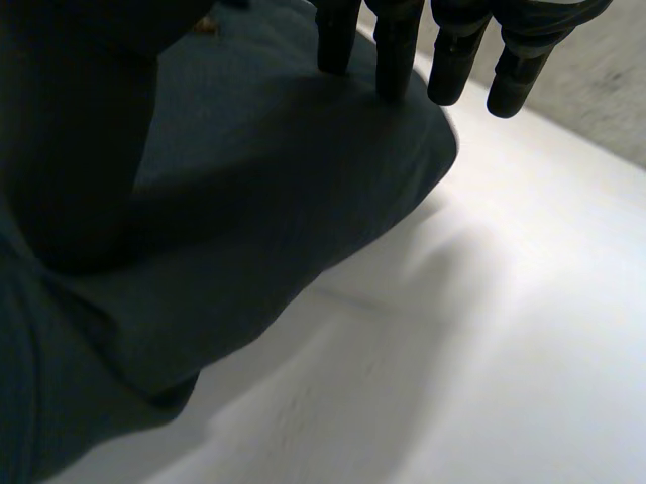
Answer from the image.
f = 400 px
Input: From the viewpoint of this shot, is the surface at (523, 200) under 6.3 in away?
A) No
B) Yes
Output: A)
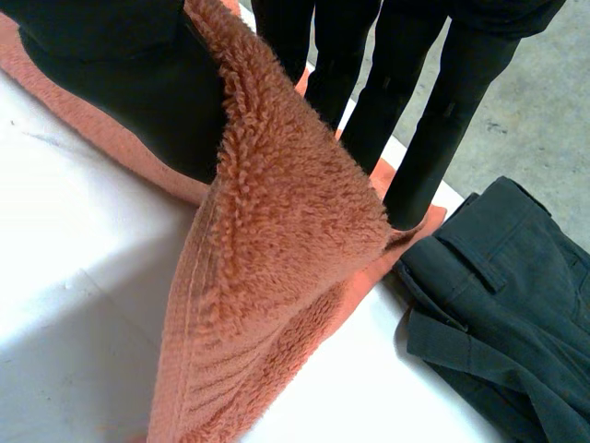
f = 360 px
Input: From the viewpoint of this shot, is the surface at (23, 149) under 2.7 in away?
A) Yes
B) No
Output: B)
